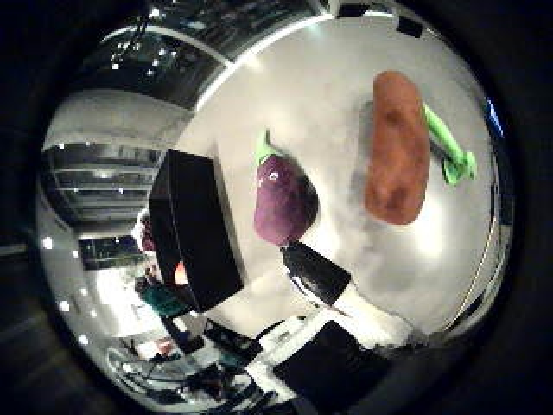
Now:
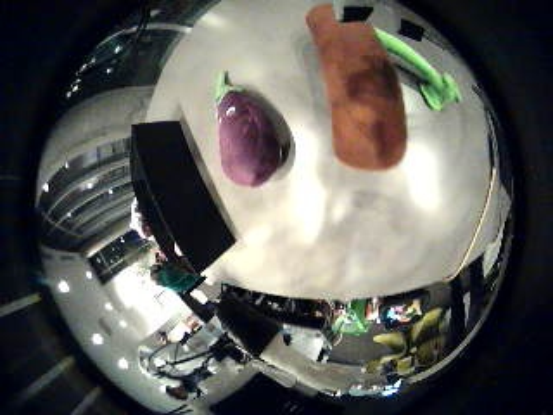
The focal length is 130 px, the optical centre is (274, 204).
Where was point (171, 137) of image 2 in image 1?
[203, 174]
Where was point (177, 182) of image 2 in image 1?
[200, 219]
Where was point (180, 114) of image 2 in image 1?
[214, 153]
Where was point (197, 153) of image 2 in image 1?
[225, 198]
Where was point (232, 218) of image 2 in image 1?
[245, 265]
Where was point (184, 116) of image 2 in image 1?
[217, 156]
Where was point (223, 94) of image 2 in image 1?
[266, 156]
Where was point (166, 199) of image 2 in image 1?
[188, 234]
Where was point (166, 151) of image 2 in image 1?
[196, 187]
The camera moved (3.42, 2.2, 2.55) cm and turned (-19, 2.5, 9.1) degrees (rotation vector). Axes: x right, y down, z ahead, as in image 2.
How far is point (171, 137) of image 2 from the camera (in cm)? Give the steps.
Match in image 1: (203, 174)
Lens distortion: too large to triangulate
Depth: about 25.2 cm
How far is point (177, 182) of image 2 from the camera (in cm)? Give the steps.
Match in image 1: (200, 219)
Lens distortion: too large to triangulate
Depth: about 24.9 cm
